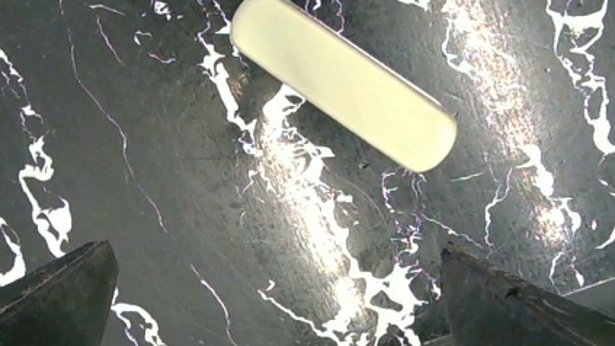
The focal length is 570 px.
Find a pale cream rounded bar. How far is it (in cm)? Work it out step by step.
Location: (377, 105)
Edge pixels: (237, 9), (447, 152)
Span in pixels = √((447 - 237)² + (152 - 9)²) = 254 px
Physical span ≈ 10.4 cm
Distance = focal length × physical span / span in pixels = 570 × 10.4 / 254 = 23.3 cm
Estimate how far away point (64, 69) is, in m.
0.284
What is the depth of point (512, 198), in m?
0.284
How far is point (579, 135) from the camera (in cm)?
27.3
